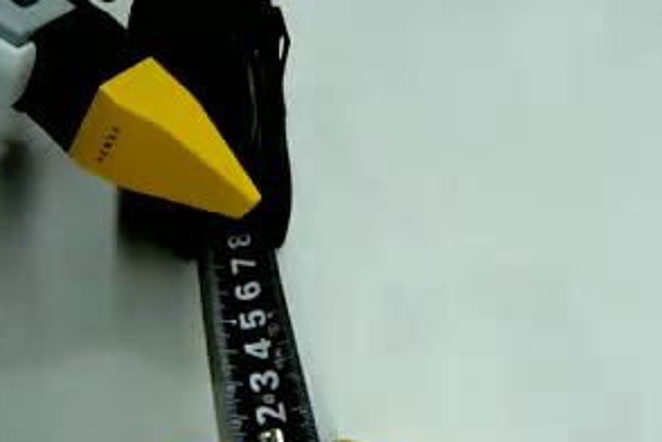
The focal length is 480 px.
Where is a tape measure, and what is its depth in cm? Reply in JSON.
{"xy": [262, 395], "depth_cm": 11.6}
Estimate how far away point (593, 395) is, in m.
0.12
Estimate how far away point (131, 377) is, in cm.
14.2
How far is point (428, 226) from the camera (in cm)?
16.8
